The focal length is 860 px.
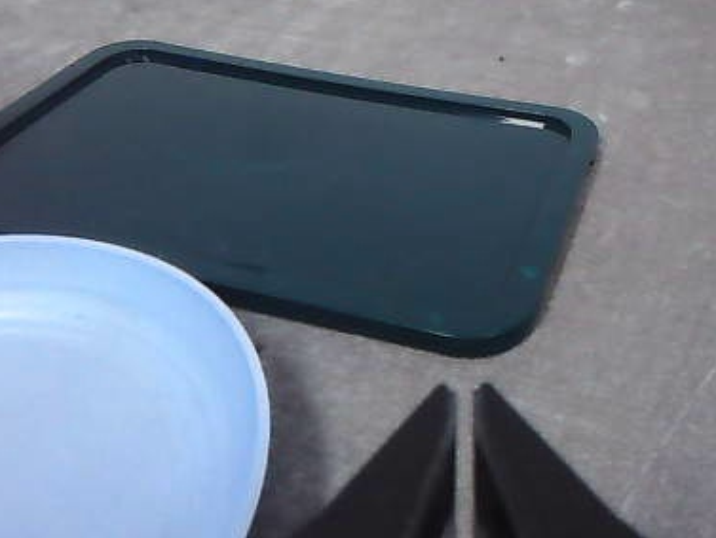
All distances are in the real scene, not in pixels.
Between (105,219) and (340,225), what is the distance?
9.3cm

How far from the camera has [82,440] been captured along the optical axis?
0.905ft

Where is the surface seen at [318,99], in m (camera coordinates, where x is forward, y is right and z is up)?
(0.419, -0.020, 0.083)

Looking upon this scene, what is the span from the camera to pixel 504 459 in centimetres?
9.8

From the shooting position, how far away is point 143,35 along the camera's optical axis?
19.59 inches

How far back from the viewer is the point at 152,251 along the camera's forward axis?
0.338 metres

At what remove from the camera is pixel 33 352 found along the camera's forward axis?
0.307 m

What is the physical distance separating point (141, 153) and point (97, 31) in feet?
0.503

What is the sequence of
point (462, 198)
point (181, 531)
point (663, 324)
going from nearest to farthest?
point (181, 531) < point (663, 324) < point (462, 198)

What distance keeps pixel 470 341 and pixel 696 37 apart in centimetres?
28.8

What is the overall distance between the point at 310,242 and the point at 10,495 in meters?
0.130

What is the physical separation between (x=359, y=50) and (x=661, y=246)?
21.7 centimetres

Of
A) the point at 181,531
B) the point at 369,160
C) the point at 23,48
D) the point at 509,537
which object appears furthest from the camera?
the point at 23,48

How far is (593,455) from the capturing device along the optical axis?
10.03 inches

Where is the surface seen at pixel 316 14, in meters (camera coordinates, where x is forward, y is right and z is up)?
(0.515, -0.025, 0.153)

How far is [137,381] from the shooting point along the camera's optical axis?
29.4 centimetres

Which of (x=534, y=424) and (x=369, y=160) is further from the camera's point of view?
(x=369, y=160)

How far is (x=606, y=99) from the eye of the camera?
1.370 feet

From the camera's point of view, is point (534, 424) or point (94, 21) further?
point (94, 21)

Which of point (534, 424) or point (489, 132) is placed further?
point (489, 132)

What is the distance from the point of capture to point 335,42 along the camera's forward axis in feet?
1.576

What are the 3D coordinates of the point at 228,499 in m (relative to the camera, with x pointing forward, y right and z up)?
(0.242, -0.034, -0.061)

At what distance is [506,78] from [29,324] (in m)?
0.256
